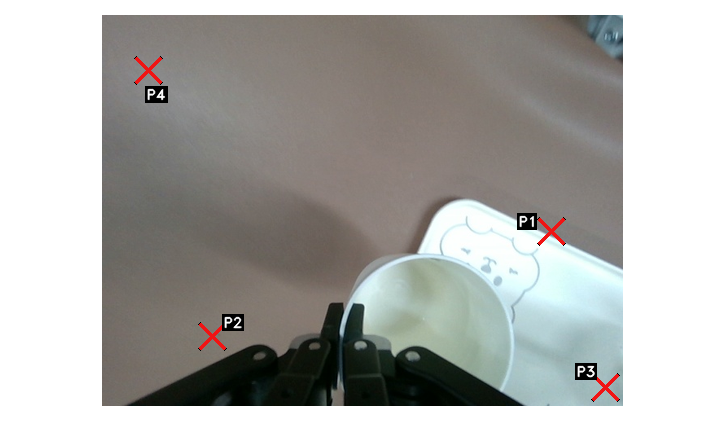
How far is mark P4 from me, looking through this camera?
27.4 cm
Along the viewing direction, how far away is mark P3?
30.7 cm
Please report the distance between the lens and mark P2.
28.6 cm
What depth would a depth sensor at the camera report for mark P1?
30.1 cm
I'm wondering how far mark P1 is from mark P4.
39.5 cm
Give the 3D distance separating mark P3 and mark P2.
38.0 cm
